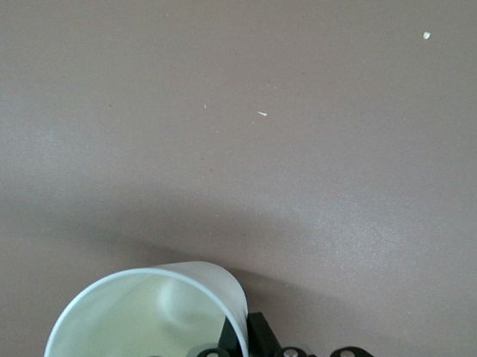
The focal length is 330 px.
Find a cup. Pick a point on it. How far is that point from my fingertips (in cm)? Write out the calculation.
Where the fingertips would meet: pixel (248, 327), depth ≈ 16.4 cm
Cup: pixel (164, 312), depth ≈ 20.4 cm
Forward = object depth − fingertip depth = 20.4 − 16.4 = 4.0 cm
Right of the fingertips ≈ -5.5 cm
Down from the fingertips ≈ 0.5 cm
Distance = √(forward² + right² + down²) = √(4.0² + (-5.5)² + 0.5²) = 6.8 cm
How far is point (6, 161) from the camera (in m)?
0.22
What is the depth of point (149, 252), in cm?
21.6
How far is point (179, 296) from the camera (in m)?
0.20
